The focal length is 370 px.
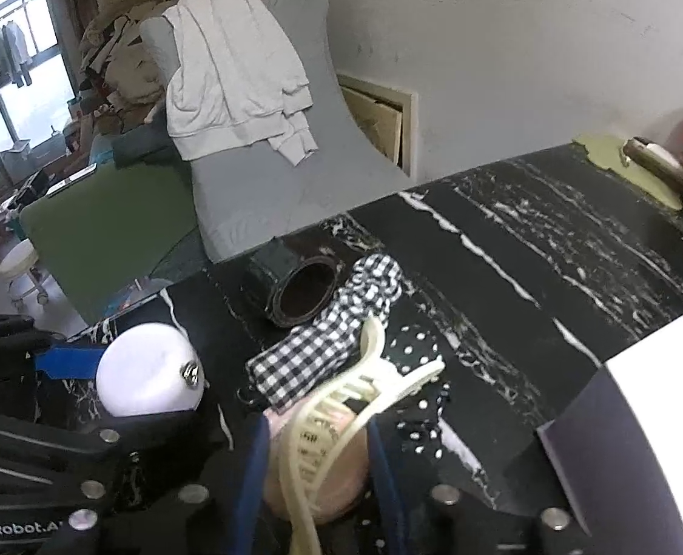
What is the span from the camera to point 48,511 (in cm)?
5.7

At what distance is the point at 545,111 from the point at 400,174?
400mm

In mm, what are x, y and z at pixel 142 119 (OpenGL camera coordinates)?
(-1053, 900, -1702)

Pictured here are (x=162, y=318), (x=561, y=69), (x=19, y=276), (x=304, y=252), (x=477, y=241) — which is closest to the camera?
(x=304, y=252)

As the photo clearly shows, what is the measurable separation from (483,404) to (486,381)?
0.013m

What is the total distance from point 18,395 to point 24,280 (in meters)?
1.846

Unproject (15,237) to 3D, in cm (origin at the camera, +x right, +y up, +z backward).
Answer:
(-216.2, 36.3, -178.5)

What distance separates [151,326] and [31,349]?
0.062 meters

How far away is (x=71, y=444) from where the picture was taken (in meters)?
0.082

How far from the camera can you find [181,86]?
0.624m

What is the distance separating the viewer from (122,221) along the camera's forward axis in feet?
2.695

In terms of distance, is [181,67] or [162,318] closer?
[162,318]

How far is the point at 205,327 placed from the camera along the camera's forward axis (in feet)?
0.650

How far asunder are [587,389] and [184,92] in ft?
2.536

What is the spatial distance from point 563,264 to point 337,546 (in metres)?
0.217

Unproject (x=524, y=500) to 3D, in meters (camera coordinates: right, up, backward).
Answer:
(0.078, -0.089, -0.121)

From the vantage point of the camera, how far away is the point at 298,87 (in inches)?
30.37

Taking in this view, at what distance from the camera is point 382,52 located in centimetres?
79.8

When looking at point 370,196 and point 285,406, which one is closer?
point 285,406

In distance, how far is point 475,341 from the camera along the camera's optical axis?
181 mm

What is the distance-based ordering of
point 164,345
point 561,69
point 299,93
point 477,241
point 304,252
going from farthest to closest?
point 299,93, point 561,69, point 477,241, point 304,252, point 164,345

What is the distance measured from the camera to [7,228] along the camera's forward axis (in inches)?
64.85

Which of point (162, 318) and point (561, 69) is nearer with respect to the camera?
point (162, 318)
